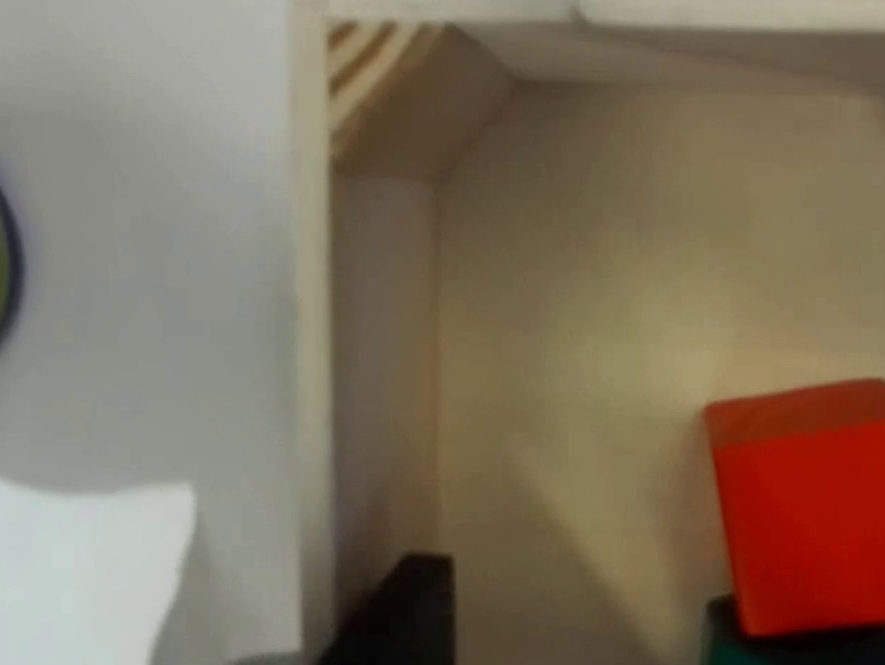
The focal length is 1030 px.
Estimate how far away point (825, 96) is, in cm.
16.9
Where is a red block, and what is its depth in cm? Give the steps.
Pixel: (822, 453)
Edge pixels: (811, 388), (842, 627)
Apparent size = √((842 − 811)² + (627 − 388)²) = 241 px
Physical size ≈ 3.9 cm
Depth = focal length × physical size ÷ apparent size = 1030 × 3.9 ÷ 241 = 16.7 cm
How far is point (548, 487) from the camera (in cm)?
18.7
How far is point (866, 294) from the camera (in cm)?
17.4
